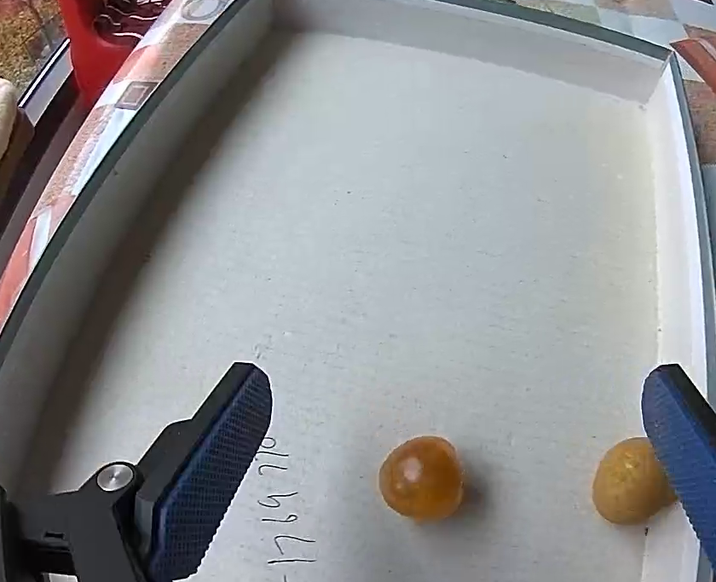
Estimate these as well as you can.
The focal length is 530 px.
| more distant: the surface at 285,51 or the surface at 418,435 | surface at 285,51 |
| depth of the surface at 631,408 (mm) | 152 |
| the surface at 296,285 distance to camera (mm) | 178 |
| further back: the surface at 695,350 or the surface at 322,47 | surface at 322,47 |
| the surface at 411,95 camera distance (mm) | 224 |
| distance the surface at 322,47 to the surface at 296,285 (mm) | 135 |
